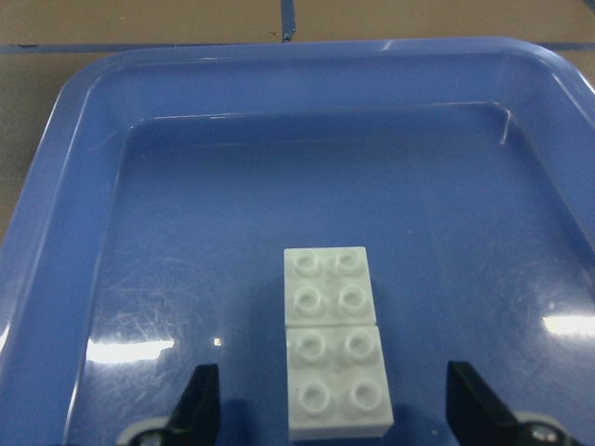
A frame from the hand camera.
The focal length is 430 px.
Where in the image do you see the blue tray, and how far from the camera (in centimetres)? column 84, row 186, 19.0 cm
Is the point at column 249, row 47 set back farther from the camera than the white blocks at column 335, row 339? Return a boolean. True
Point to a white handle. White handle not visible.
